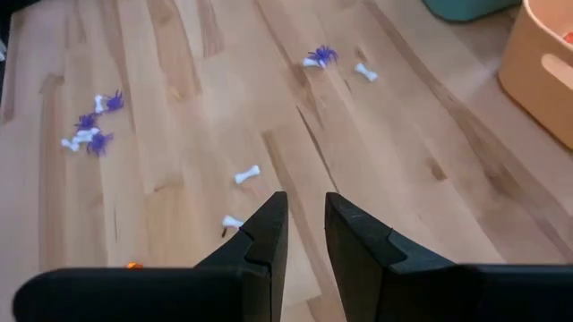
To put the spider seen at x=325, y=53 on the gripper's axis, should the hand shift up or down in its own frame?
up
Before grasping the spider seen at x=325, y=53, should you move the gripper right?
Yes.
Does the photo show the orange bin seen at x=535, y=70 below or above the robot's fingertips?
Above.
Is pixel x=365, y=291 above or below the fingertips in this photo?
Below.
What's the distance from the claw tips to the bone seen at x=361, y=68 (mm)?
229
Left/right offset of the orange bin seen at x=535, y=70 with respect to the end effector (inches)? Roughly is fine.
right by 7
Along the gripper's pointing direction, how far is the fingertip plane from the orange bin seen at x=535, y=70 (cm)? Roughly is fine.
12
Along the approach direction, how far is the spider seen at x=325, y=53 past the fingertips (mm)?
239
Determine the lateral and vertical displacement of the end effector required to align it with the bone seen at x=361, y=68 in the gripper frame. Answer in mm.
right by 68; up by 39
